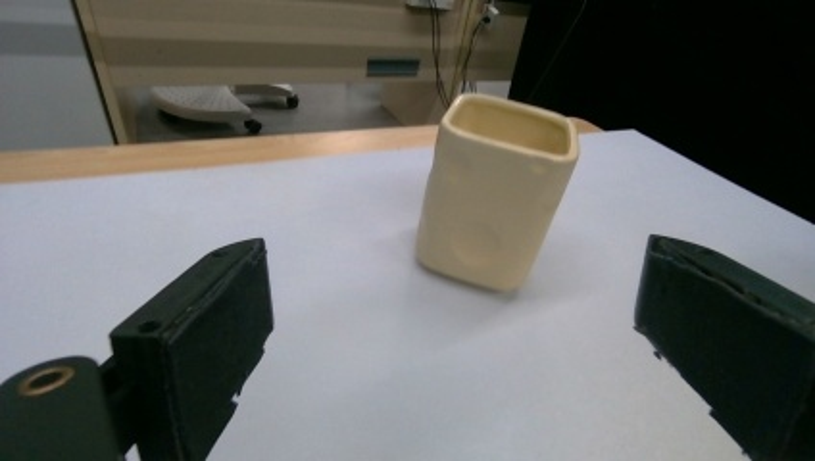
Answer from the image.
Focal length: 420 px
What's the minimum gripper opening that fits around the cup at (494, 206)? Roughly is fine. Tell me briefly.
Around 8 cm across.

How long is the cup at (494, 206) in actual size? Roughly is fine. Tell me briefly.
Around 13 cm long.

